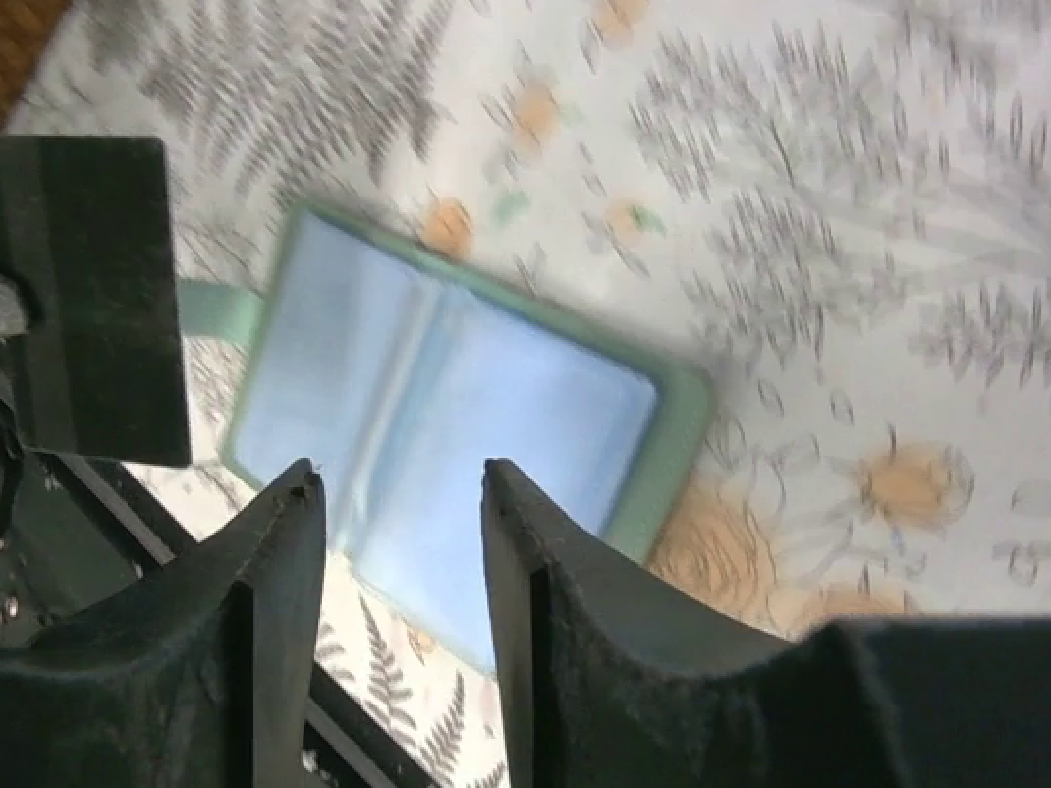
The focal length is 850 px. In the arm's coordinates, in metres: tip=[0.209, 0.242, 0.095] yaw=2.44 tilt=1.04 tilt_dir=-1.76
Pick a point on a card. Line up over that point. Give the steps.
Card: pixel (93, 293)
Going straight down, the gripper lands at: (621, 436)
Gap right in the picture ≈ -0.099 m
Gap up in the picture ≈ 0.037 m
Picture right, in the arm's axes = (cos(yaw), sin(yaw)) = (cos(2.44), sin(2.44)) = (-0.764, 0.645)
Picture up, in the arm's axes = (-sin(yaw), cos(yaw)) = (-0.645, -0.764)
Move = gap right * picture right + gap up * picture up = -0.099 * (-0.764, 0.645) + 0.037 * (-0.645, -0.764) = (0.052, -0.092) m
New position = tip + move = (0.209, 0.242) + (0.052, -0.092) = (0.261, 0.150) m
Length of the move = sqrt(0.052^2 + (-0.092)^2) = 0.106 m
Already lined up (within 0.02 m)? 0.106 >= 0.02, so no
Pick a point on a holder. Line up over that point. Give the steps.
Holder: pixel (450, 401)
Going straight down, the gripper lands at: (621, 436)
Gap right in the picture ≈ -0.053 m
Gap up in the picture ≈ 0.007 m
Picture right, in the arm's axes = (cos(yaw), sin(yaw)) = (cos(2.44), sin(2.44)) = (-0.764, 0.645)
Picture up, in the arm's axes = (-sin(yaw), cos(yaw)) = (-0.645, -0.764)
Move = gap right * picture right + gap up * picture up = -0.053 * (-0.764, 0.645) + 0.007 * (-0.645, -0.764) = (0.036, -0.040) m
New position = tip + move = (0.209, 0.242) + (0.036, -0.040) = (0.245, 0.202) m
Length of the move = sqrt(0.036^2 + (-0.040)^2) = 0.054 m
Already lined up (within 0.02 m)? 0.054 >= 0.02, so no
